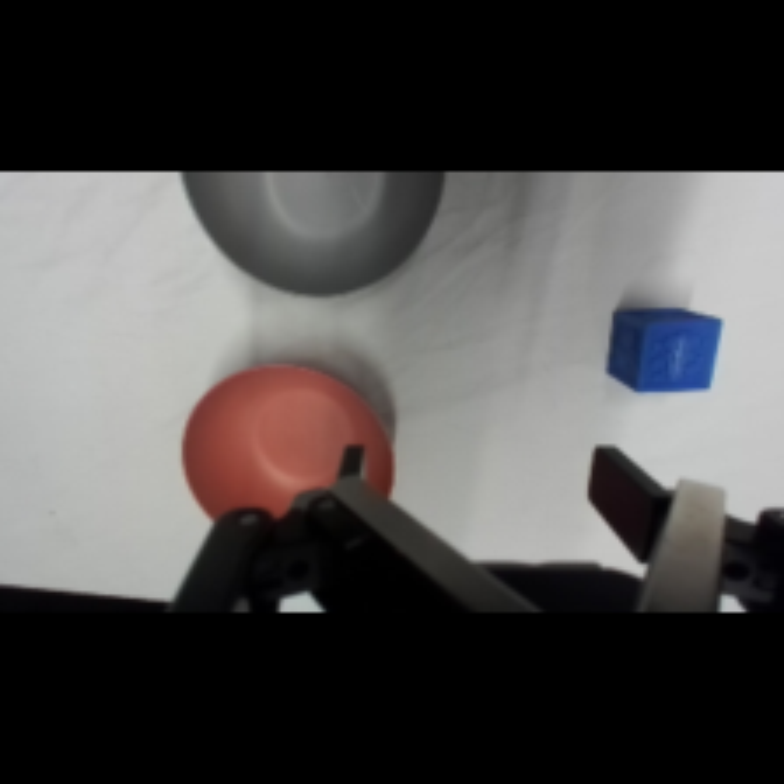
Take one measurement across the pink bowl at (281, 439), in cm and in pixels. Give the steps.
True size ≈ 16.4 cm
Edge pixels: (182, 458), (377, 420)
Size in pixels = √((377 − 182)² + (458 − 420)²) = 199 px
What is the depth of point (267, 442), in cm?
40.0
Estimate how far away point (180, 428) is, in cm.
40.2
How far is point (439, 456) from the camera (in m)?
0.404
